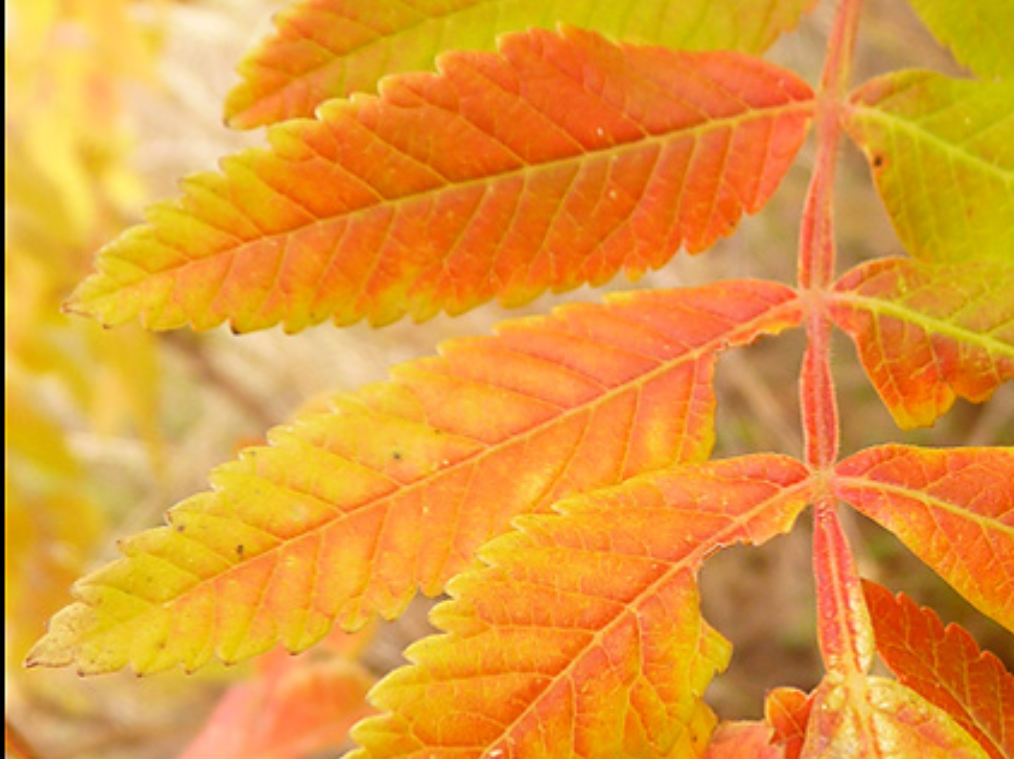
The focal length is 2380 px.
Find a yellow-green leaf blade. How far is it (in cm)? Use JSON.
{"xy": [414, 476], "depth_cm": 16.8}
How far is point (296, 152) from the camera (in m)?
0.176
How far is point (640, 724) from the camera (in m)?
0.162
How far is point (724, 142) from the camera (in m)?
0.194
